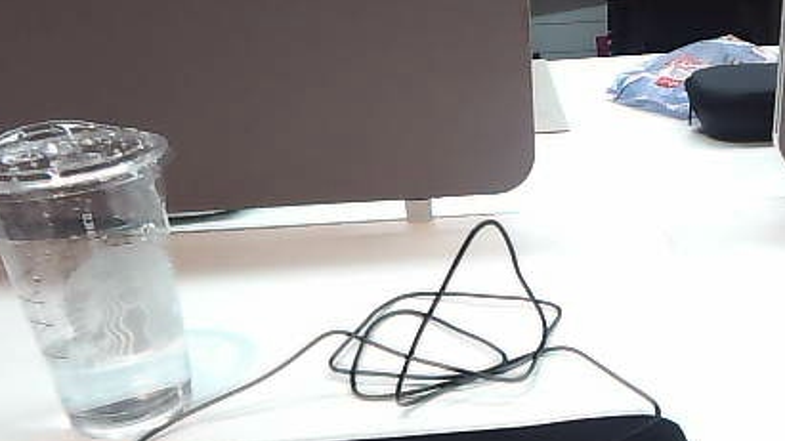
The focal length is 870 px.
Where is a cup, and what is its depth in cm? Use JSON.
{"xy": [65, 191], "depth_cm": 39.9}
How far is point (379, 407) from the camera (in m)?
0.471
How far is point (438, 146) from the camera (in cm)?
71.2
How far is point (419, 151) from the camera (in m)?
0.715
